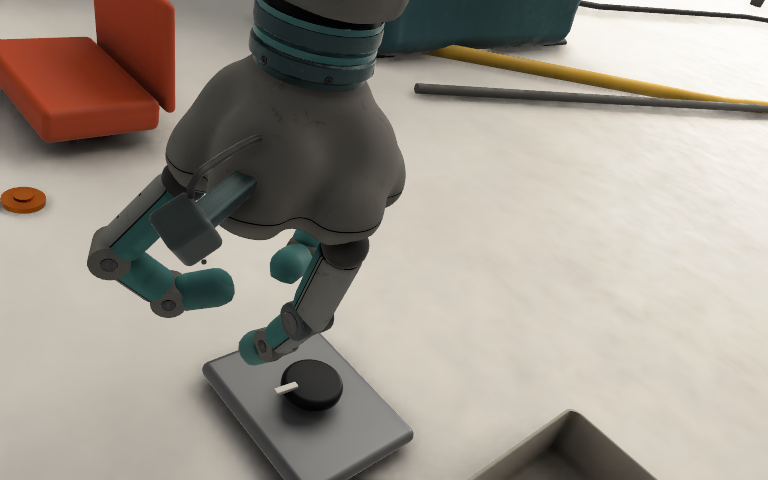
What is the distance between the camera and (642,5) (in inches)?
84.05

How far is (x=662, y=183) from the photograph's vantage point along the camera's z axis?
1.008 m

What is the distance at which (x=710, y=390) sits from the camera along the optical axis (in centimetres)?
63.4

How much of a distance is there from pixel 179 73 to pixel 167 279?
60.2cm

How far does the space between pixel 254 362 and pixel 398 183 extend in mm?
150

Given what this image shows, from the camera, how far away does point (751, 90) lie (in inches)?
62.79

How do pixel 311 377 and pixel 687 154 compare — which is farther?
pixel 687 154

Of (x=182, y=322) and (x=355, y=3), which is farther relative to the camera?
(x=182, y=322)

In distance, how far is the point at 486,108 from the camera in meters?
1.081

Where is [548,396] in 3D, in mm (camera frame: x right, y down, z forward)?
(138, 131, 573)

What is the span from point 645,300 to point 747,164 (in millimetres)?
586

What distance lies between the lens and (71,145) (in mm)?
704

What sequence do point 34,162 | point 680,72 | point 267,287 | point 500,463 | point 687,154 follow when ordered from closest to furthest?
point 500,463 → point 267,287 → point 34,162 → point 687,154 → point 680,72

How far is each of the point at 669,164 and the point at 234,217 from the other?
937 mm

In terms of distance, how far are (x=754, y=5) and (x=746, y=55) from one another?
1.027 metres

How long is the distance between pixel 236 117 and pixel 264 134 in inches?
0.71

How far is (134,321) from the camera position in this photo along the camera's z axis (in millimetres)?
527

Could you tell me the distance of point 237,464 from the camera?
1.466ft

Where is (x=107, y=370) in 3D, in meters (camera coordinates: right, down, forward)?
(-0.195, 0.092, 0.483)

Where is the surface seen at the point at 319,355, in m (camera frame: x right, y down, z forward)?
(-0.049, 0.088, 0.521)

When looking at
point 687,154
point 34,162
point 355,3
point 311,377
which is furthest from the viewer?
point 687,154

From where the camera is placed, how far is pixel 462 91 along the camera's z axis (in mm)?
1078

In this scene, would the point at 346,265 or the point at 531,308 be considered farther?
the point at 531,308
